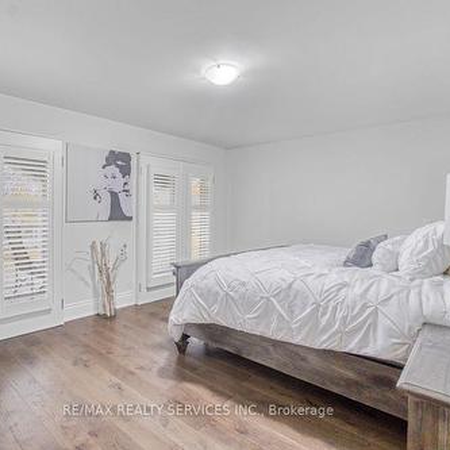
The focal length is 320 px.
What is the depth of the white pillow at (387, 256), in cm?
238.3
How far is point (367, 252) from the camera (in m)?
2.680
